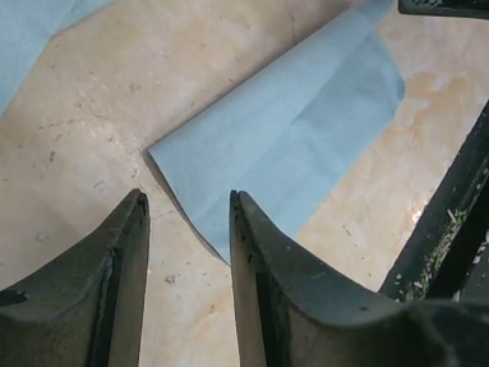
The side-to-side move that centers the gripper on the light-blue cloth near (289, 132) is 44 millimetres right.
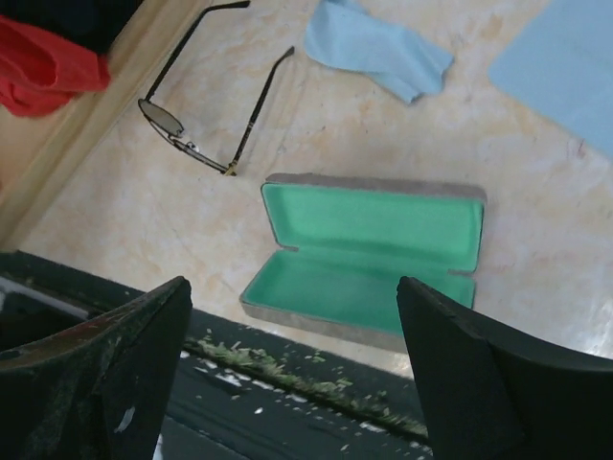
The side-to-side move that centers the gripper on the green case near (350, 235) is 38 millimetres right.
